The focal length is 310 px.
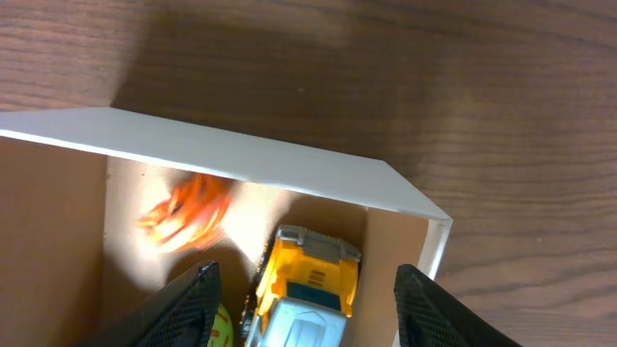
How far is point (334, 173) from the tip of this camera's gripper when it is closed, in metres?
0.064

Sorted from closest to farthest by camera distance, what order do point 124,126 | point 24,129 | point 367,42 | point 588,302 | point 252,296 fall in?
point 24,129 → point 124,126 → point 367,42 → point 252,296 → point 588,302

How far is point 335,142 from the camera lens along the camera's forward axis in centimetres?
21.0

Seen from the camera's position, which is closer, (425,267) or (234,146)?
(425,267)

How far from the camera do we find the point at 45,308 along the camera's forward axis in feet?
0.545

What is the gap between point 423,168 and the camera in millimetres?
215

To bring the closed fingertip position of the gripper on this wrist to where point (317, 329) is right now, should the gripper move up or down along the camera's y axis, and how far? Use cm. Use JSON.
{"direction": "down", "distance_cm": 4.8}

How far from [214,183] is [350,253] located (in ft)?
0.325

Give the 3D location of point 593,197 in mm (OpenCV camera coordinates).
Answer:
(206, 18, 222)

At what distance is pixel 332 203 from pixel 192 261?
110mm

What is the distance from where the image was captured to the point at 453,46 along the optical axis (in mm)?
197

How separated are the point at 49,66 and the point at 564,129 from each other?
1.115 ft

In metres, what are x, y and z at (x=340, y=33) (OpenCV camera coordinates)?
(0.022, -0.086, 0.194)

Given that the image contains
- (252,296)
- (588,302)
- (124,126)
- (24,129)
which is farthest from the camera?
(588,302)

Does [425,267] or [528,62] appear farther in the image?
[528,62]

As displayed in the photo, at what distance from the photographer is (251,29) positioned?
193 millimetres

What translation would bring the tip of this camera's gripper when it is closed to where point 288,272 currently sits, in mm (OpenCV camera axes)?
(-10, 23, 85)

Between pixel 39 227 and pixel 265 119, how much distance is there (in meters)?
0.133

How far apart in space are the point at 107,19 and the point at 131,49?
0.070ft

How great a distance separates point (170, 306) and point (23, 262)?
0.126 m

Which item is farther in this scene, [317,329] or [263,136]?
[263,136]

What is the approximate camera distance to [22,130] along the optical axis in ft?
0.365

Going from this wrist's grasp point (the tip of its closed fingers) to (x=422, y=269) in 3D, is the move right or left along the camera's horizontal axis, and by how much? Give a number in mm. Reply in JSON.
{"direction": "right", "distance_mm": 46}

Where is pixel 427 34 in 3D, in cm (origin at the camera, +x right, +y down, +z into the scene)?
(7.6, -8.6, 19.5)

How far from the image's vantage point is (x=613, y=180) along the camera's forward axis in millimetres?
219

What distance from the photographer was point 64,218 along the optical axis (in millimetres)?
170

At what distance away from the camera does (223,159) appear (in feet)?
0.423
